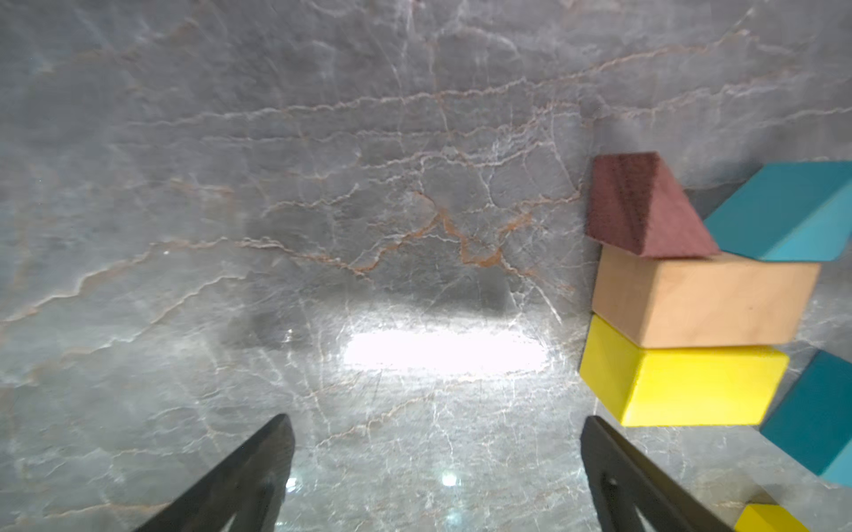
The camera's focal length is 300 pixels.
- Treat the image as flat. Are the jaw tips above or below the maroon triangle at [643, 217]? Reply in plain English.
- The jaw tips appear below the maroon triangle at [643, 217] in the image.
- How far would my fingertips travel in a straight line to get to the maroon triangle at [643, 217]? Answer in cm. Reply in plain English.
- The gap between the jaw tips and the maroon triangle at [643, 217] is about 9.0 centimetres.
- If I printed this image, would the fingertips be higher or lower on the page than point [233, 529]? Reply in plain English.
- In the image, the fingertips appear higher than point [233, 529].
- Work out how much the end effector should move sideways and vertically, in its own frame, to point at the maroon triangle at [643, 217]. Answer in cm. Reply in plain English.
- The in-plane displacement from the gripper axis to the maroon triangle at [643, 217] amounts to 6.3 centimetres right and 5.9 centimetres up.
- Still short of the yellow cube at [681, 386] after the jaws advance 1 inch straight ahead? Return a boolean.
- false
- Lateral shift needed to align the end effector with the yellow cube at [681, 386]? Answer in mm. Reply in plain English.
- The off-center distance of the yellow cube at [681, 386] from the gripper centerline is 86 millimetres right.
